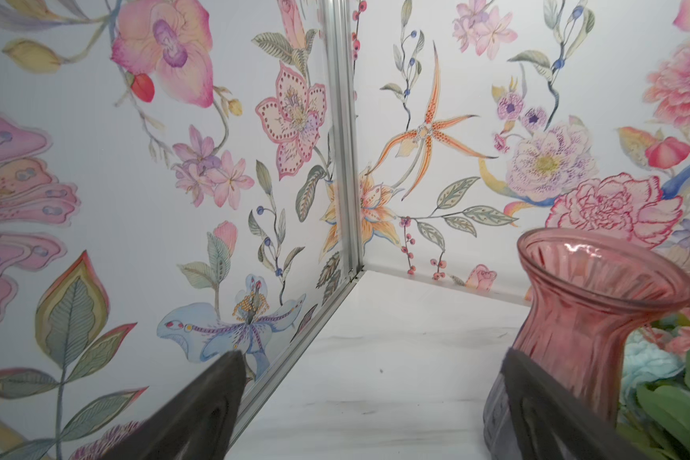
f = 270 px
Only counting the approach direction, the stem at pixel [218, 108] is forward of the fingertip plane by 10.8 inches.
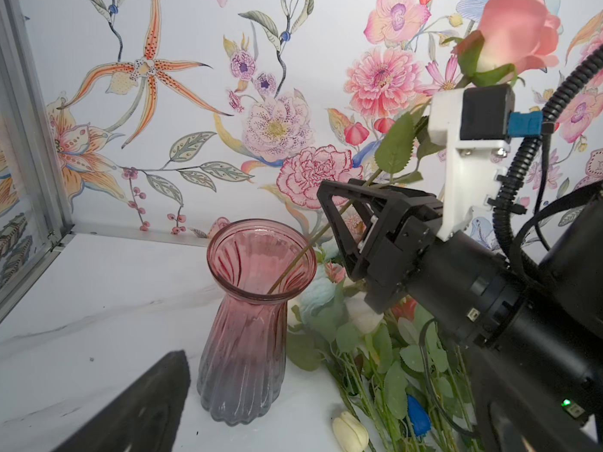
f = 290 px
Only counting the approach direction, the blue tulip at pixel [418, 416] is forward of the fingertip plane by 5.9 inches.
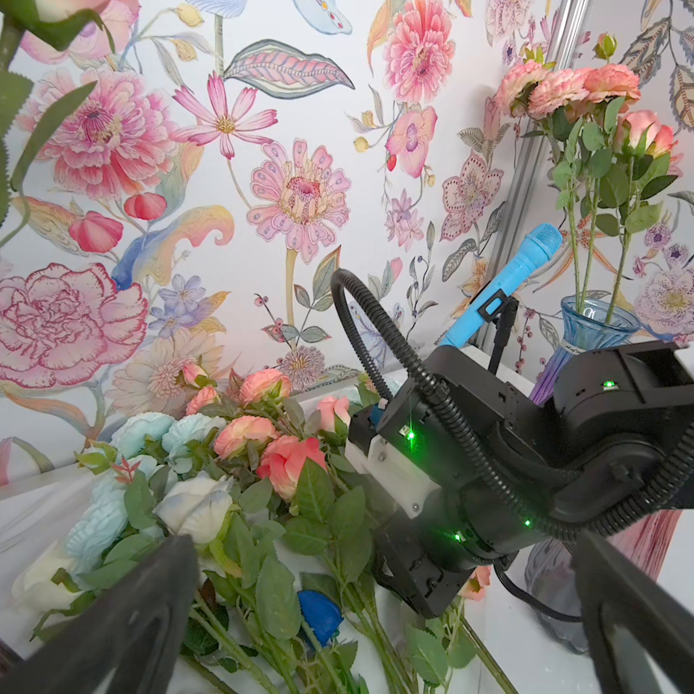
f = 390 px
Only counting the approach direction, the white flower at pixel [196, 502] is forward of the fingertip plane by 7.0 inches.
